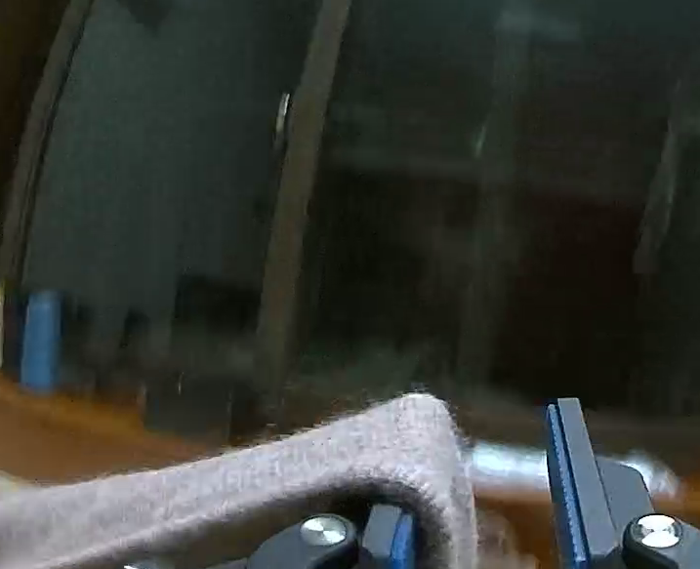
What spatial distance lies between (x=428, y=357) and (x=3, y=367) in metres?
0.555

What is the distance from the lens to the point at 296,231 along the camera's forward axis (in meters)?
0.784

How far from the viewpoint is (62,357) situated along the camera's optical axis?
72.7cm

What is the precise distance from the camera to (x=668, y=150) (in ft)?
2.332

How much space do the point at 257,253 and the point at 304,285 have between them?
0.081 metres

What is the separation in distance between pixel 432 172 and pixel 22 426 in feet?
1.991

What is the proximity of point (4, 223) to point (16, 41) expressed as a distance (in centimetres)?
31.8

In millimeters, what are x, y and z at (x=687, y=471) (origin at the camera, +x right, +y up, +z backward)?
(380, -227, -594)

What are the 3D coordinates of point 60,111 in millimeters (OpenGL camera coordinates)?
(-481, 261, -860)

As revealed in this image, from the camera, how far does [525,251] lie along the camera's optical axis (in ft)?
2.394

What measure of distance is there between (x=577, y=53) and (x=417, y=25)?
23.1cm

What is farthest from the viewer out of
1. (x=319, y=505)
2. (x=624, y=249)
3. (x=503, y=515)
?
(x=624, y=249)

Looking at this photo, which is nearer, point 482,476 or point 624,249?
point 482,476

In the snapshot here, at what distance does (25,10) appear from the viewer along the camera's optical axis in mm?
885

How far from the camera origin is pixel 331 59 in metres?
0.808

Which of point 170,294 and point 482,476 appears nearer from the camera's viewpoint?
point 482,476

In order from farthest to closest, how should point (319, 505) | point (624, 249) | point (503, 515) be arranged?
point (624, 249), point (503, 515), point (319, 505)

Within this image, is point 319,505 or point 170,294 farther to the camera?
point 170,294

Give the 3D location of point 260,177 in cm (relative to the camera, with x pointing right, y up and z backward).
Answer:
(-12.6, 14.3, -80.8)

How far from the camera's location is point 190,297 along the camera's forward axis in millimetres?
798

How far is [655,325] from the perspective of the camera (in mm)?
689

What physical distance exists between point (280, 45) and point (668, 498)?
77.1 centimetres

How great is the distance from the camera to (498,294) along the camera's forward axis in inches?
28.74
